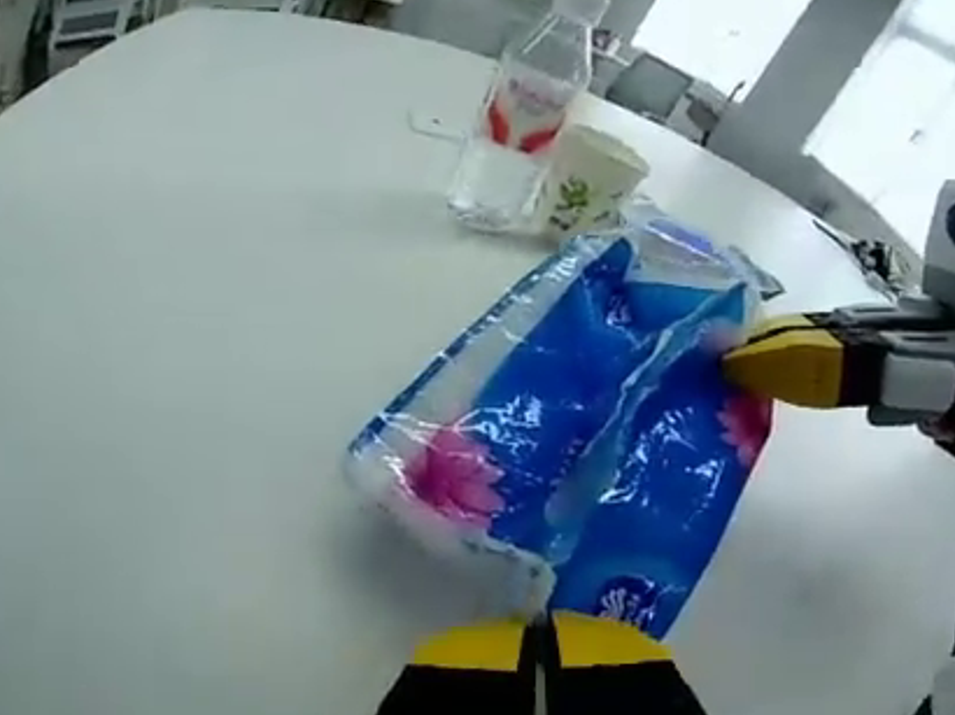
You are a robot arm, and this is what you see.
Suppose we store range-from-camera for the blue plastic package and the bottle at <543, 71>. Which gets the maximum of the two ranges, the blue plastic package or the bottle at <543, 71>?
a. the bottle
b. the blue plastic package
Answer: a
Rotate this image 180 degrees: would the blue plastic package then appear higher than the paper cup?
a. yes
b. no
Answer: a
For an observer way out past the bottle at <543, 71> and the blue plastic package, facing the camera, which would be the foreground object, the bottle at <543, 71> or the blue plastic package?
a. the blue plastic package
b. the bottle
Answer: b
